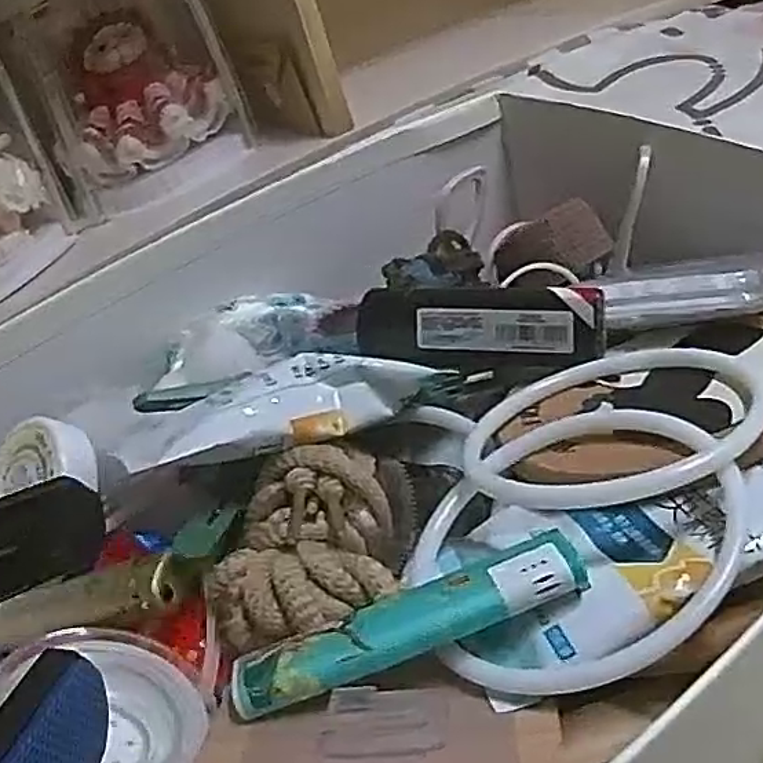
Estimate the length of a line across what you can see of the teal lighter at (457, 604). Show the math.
Physical size ≈ 8.0 cm
Edges: (231, 697), (579, 554)
Size in pixels = √((579 − 231)² + (697 − 554)²) = 376 px
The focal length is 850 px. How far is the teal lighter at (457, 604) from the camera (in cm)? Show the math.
Distance from the camera = focal length × physical size / size in pixels = 850 × 8.0 / 376 = 18.1 cm
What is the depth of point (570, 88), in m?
0.687
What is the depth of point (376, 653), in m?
0.173
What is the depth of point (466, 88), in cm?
68.6
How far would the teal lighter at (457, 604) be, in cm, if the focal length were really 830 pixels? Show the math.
Distance from the camera = focal length × physical size / size in pixels = 830 × 8.0 / 376 = 17.7 cm
